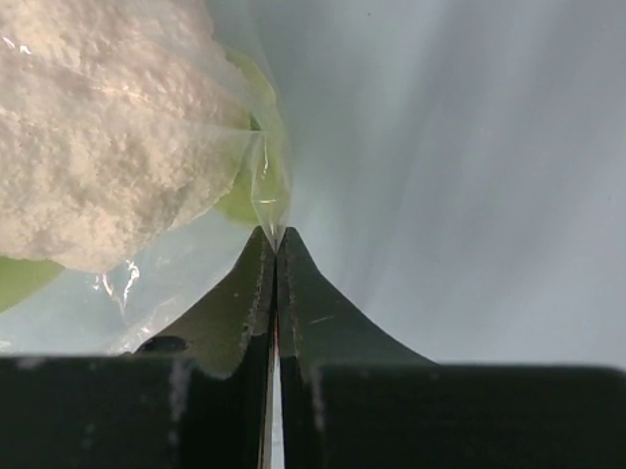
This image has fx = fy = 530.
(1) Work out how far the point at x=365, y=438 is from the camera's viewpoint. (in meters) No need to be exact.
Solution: About 0.03 m.
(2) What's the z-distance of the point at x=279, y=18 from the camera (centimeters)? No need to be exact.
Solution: 17 cm, roughly.
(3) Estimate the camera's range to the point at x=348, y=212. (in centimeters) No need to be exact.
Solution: Roughly 19 cm from the viewpoint.
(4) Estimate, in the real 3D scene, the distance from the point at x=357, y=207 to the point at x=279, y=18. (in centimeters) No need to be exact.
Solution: Looks like 7 cm.
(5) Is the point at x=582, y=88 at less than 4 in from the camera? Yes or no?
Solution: no
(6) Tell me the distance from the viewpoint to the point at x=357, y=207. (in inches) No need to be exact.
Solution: Depth: 8 in.
